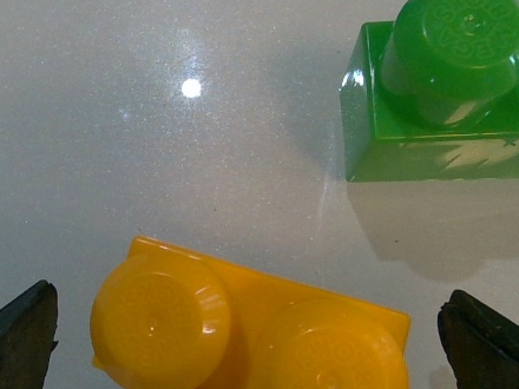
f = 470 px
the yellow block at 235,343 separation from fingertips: 1.1 centimeters
